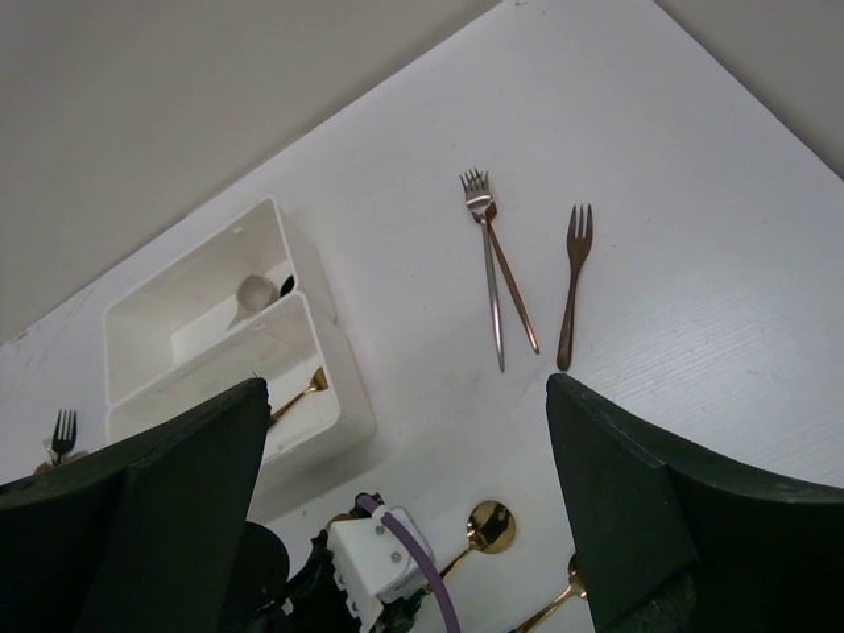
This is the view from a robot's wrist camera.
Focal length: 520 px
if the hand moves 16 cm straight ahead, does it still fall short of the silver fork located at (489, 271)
Yes

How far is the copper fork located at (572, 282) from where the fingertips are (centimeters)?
36.7 cm

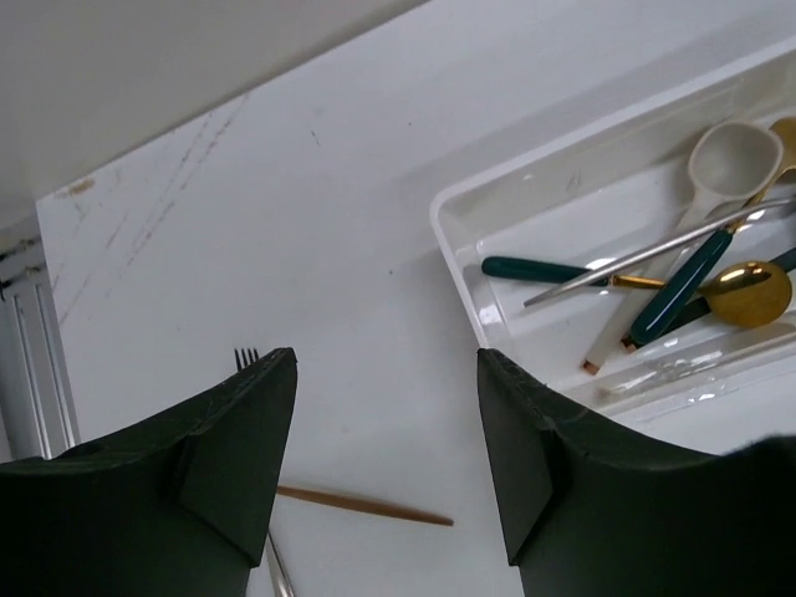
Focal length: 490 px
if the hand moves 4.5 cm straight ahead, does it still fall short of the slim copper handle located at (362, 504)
No

